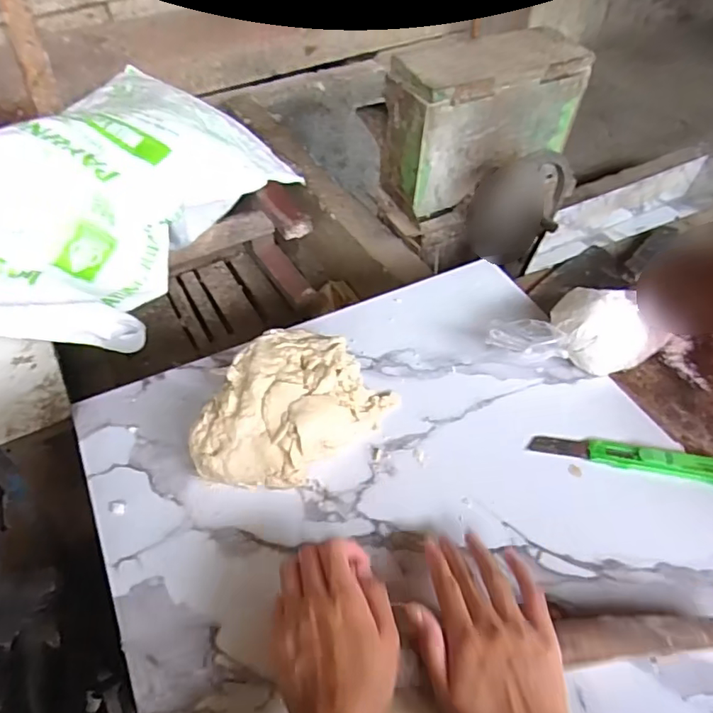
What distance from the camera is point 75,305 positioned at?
80.2 cm

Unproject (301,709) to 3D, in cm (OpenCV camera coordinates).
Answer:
(-3.3, 21.4, 33.5)

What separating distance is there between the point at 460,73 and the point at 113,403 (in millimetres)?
739

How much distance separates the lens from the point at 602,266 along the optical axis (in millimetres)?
679

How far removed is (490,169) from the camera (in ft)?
3.372

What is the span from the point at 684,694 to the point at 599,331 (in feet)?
0.968

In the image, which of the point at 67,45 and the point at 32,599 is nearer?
the point at 32,599

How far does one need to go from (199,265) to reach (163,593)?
36.30 inches

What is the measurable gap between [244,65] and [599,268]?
1.187m

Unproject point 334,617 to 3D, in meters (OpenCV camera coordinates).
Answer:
(-0.014, 0.166, 0.353)

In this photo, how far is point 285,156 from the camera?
1215mm

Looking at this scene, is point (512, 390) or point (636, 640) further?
point (512, 390)

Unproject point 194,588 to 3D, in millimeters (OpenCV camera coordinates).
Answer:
(-126, 180, 430)

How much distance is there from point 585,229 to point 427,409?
67.72 inches

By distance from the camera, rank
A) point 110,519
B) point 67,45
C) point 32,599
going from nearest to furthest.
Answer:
point 32,599 → point 110,519 → point 67,45

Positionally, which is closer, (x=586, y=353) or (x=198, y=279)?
(x=586, y=353)

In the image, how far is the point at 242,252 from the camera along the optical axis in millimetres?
1243

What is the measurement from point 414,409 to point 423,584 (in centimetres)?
16.4

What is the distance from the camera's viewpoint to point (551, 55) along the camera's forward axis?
2.949 ft

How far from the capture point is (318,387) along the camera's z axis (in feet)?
1.570

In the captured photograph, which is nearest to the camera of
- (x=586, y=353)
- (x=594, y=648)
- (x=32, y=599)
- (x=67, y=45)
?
(x=594, y=648)

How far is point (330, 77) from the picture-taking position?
1598 mm

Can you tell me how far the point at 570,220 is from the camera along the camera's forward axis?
1935 millimetres
